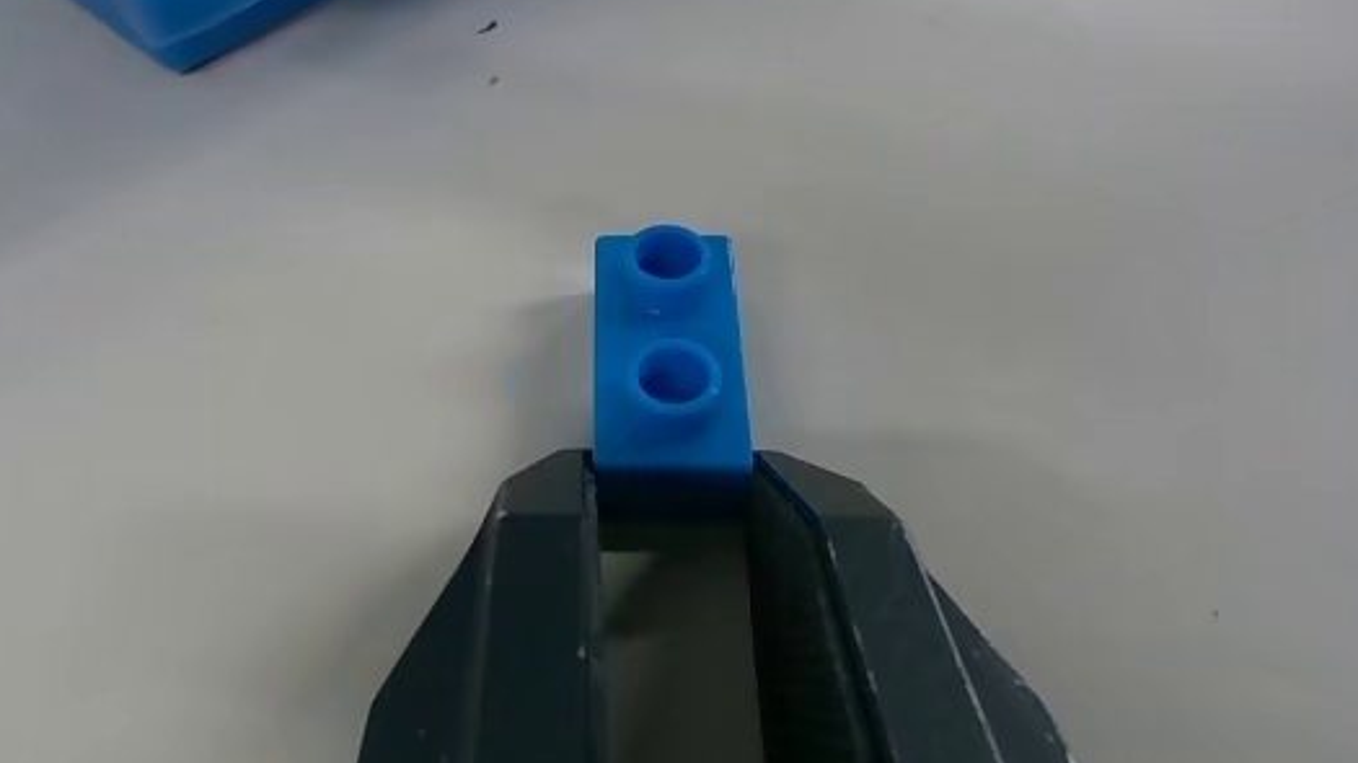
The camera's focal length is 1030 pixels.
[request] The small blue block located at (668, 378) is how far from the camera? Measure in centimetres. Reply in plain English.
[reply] The distance from the camera to the small blue block located at (668, 378) is 9.9 centimetres.
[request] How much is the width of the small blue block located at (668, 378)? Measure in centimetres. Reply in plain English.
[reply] A grasp on the small blue block located at (668, 378) requires a jaw opening of about 1.4 centimetres.
